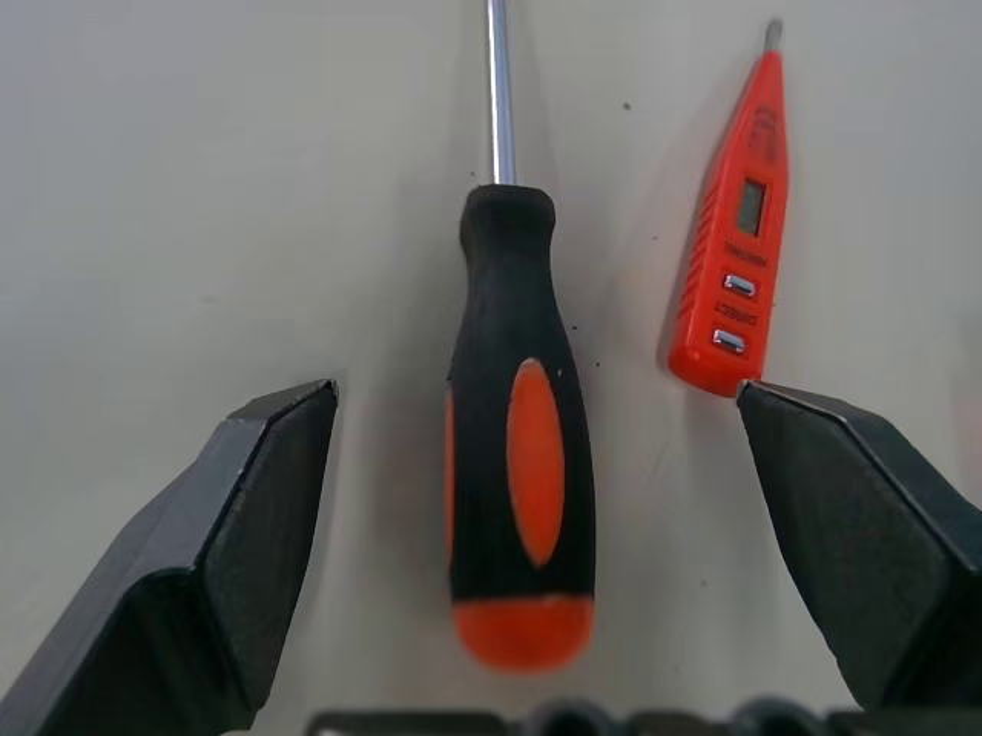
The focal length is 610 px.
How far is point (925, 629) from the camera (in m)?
0.06
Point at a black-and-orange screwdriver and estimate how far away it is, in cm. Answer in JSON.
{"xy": [519, 476], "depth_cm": 8.6}
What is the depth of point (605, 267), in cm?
12.2
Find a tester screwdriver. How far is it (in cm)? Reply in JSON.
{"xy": [731, 259], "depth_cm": 11.7}
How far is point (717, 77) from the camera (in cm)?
14.8
